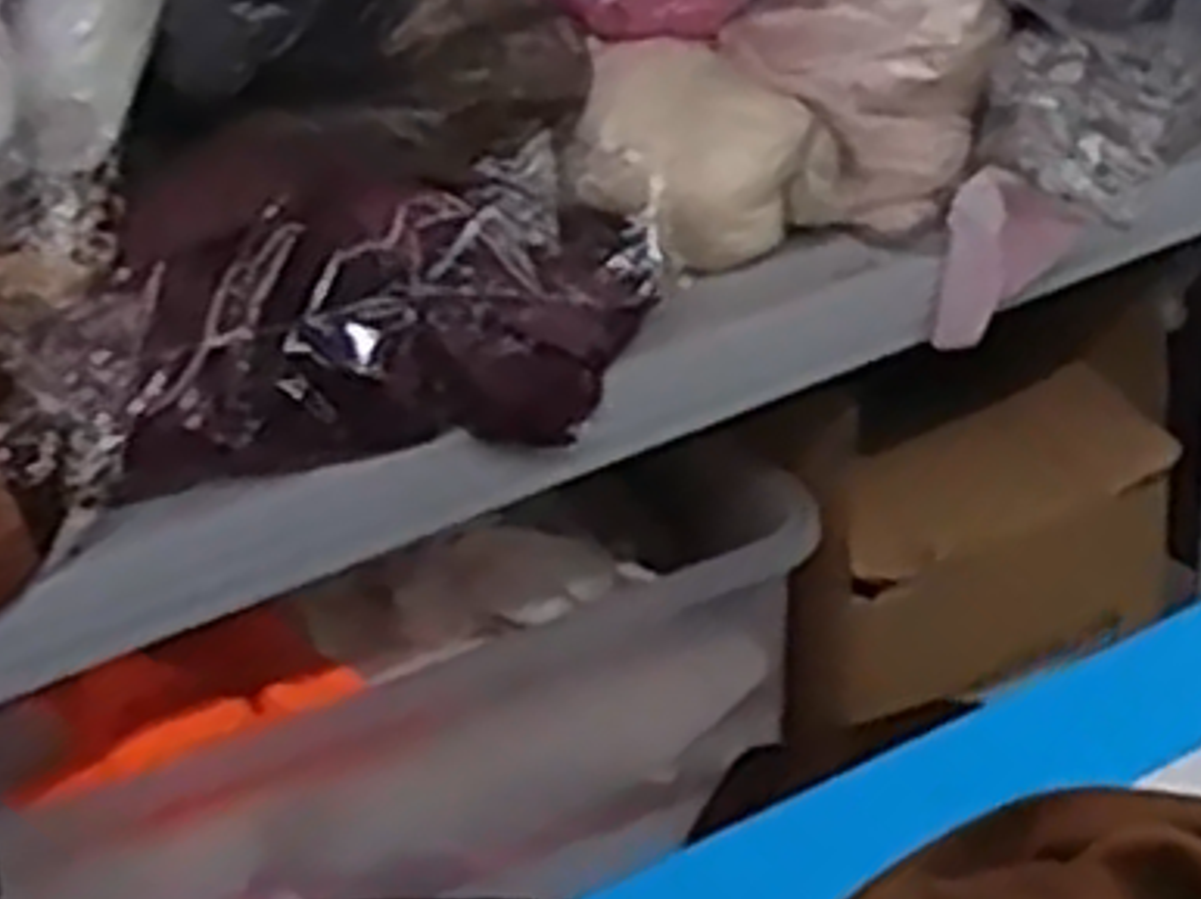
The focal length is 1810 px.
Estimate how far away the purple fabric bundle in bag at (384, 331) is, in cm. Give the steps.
Edge pixels: (34, 355), (655, 256)
True span ≈ 38.1 cm
Apparent span = sqrt((655 - 34)^2 + (355 - 256)^2) = 629 px
Depth = focal length * true span / apparent span = 1810 * 38.1 / 629 = 109.6 cm
